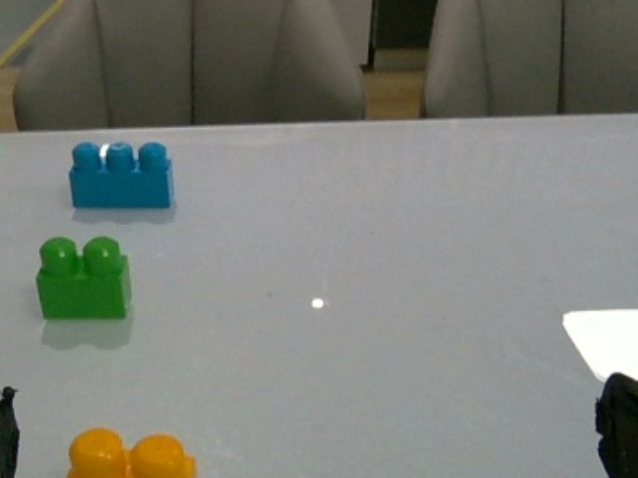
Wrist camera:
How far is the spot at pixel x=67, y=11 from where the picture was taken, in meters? 0.948 meters.
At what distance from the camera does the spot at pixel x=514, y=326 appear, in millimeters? 555 millimeters.
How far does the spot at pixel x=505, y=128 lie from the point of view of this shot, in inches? 36.7 inches.
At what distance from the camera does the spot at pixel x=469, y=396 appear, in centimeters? 48.5 centimeters.
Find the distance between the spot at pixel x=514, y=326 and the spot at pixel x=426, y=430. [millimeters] 136 millimeters.
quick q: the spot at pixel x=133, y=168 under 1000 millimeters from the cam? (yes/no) Yes.
